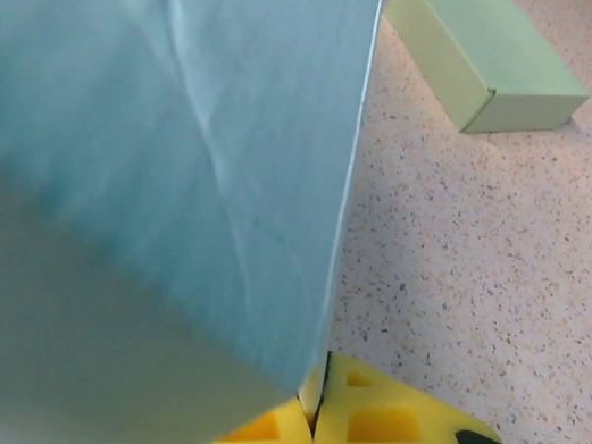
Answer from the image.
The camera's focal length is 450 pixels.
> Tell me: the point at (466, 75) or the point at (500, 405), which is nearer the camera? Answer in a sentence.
Of the two, the point at (466, 75) and the point at (500, 405), the one nearest the camera is the point at (500, 405).
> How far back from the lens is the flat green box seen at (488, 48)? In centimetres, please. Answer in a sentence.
The camera sees the flat green box seen at (488, 48) at a depth of 33.5 centimetres.
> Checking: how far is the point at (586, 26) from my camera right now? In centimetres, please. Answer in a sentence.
The camera sees the point at (586, 26) at a depth of 51.1 centimetres.
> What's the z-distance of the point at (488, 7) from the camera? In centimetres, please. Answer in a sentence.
The distance from the camera to the point at (488, 7) is 37.1 centimetres.
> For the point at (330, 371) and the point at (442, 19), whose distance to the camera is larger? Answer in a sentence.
Of the two, the point at (330, 371) and the point at (442, 19), the farther is the point at (442, 19).
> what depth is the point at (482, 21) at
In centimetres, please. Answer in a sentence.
Relative to the camera, the point at (482, 21) sits at a depth of 35.5 centimetres.
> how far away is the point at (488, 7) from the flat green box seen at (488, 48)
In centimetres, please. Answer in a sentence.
The segment joining the flat green box seen at (488, 48) and the point at (488, 7) has a length of 6.4 centimetres.
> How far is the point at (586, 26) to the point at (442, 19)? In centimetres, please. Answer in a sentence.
From the point at (586, 26) to the point at (442, 19) it is 29.9 centimetres.
